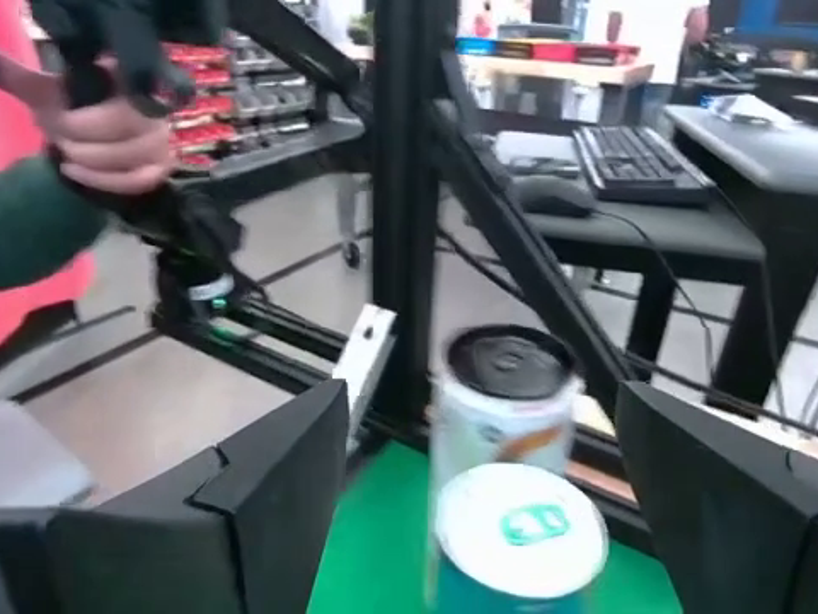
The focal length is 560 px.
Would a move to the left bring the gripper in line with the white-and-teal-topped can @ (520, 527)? nope
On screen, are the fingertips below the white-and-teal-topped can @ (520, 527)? nope
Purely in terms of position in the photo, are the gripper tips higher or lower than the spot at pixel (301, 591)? higher
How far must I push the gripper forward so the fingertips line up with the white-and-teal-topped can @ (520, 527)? 1.6 inches
